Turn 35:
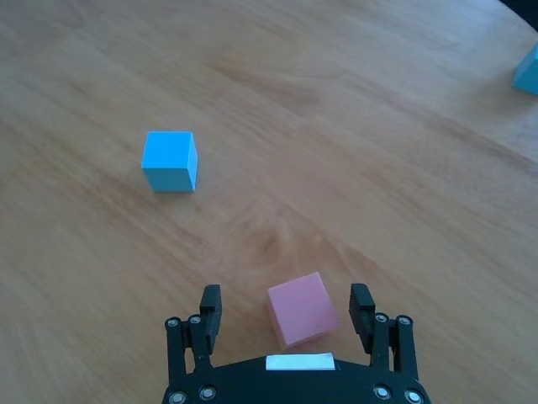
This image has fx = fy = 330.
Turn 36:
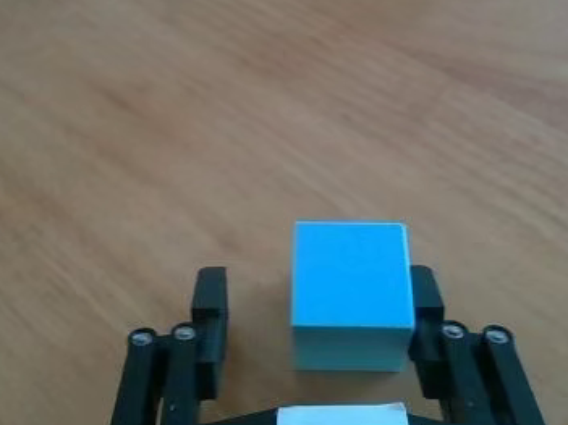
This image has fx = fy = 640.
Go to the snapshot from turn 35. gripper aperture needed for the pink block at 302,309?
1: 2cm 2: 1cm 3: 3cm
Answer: 3: 3cm
